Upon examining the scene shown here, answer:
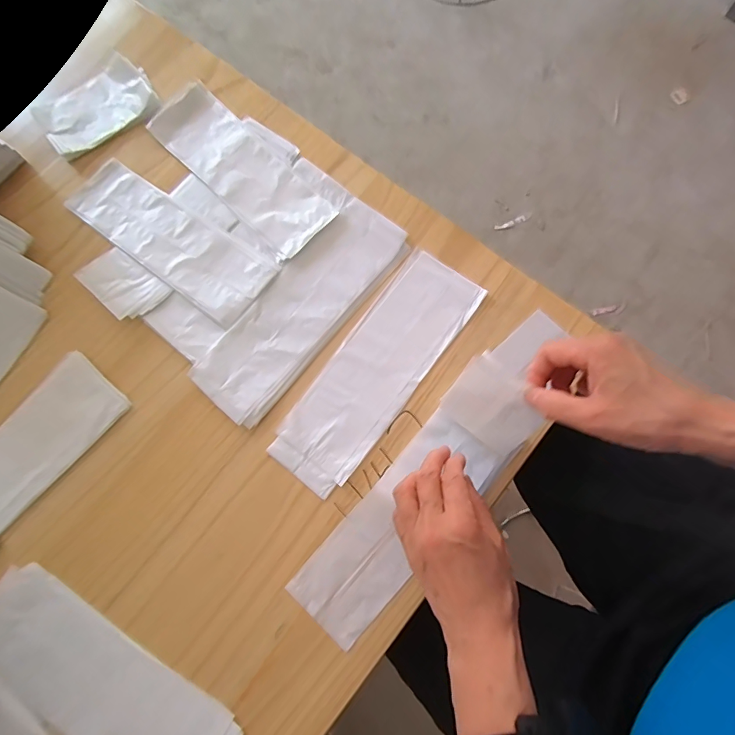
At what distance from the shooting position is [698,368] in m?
0.90

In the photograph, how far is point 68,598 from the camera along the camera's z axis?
1.289 feet

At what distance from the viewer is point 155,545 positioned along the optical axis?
41.0 cm

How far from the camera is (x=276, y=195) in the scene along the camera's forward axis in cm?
48.4

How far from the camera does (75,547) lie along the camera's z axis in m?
0.41

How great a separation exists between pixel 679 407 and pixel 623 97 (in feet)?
3.56

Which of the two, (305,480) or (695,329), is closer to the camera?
(305,480)

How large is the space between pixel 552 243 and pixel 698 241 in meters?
0.33

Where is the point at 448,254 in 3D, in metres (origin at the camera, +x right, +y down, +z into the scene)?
(0.086, -0.120, 0.467)

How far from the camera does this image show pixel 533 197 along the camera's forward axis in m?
0.97

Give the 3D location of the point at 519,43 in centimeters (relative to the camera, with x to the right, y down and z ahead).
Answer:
(37.1, -78.8, 106.8)

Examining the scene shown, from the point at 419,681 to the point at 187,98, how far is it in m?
0.68

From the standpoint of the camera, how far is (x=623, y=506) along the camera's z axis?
0.41 metres

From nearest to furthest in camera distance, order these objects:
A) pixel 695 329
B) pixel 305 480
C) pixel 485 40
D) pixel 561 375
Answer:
pixel 561 375, pixel 305 480, pixel 695 329, pixel 485 40

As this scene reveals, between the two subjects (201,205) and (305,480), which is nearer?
(305,480)

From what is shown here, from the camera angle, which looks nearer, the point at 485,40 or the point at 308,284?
the point at 308,284

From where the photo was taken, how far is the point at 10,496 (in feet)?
1.35

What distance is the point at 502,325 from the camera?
44.9 cm

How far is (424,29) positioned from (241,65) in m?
0.46

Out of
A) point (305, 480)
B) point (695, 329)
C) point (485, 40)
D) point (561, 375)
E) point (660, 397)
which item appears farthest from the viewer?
point (485, 40)

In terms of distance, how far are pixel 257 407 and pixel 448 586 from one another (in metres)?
0.24

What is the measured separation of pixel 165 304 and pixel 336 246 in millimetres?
189

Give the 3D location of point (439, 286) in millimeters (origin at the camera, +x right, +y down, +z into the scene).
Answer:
(76, -86, 461)
